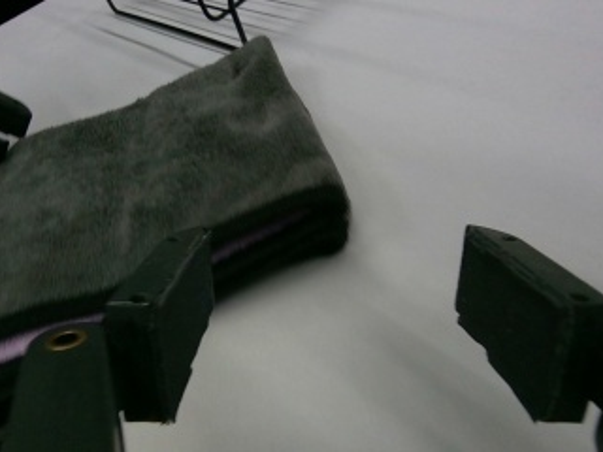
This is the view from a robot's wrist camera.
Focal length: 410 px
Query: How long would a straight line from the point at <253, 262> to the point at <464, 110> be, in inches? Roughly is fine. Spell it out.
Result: five inches
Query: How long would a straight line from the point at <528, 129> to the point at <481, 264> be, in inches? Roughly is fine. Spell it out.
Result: five inches
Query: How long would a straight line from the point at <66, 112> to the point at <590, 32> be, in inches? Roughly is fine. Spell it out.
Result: thirteen inches
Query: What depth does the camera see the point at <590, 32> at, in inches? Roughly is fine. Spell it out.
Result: nine inches
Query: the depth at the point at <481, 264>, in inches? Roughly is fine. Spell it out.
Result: four inches
